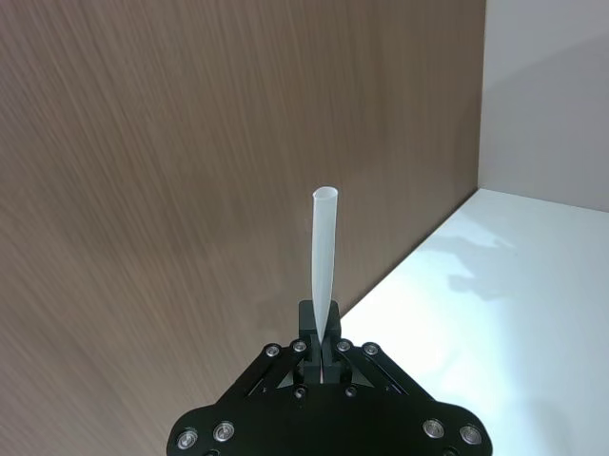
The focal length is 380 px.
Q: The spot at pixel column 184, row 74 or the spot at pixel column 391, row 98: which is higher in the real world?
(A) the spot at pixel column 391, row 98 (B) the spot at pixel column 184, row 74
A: B
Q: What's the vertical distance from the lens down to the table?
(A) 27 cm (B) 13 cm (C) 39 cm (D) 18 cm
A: C
